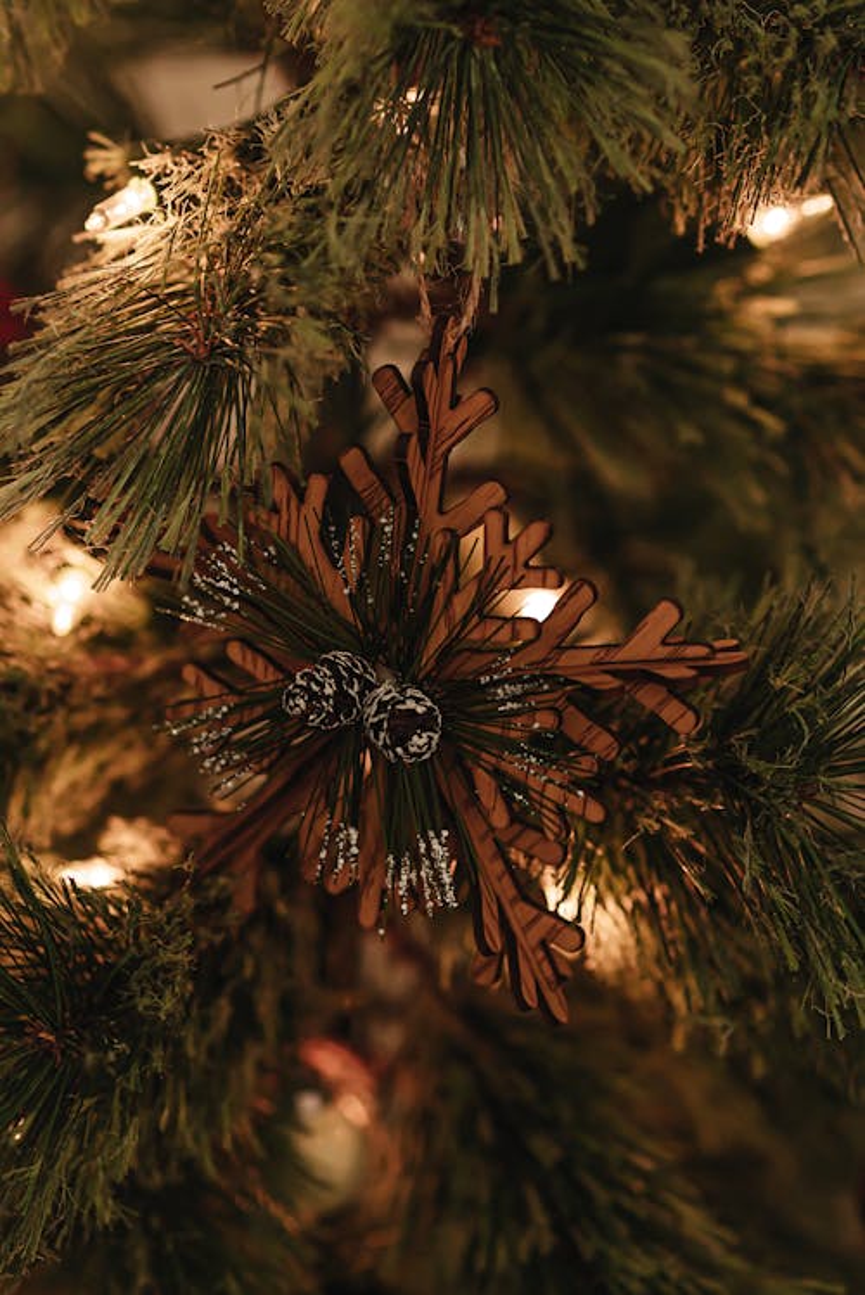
farther one between the laser cut wood ornament near x=419, y=687 and point x=568, y=329:
point x=568, y=329
distance camera to the small pine cone cluster near x=367, y=704:
10.4 in
d(the string light near x=786, y=218, the laser cut wood ornament near x=419, y=687):
6.9 in
the small pine cone cluster near x=367, y=704 to point x=684, y=962 straight line:
3.2 in
the string light near x=786, y=218 camera depth:
14.9 in
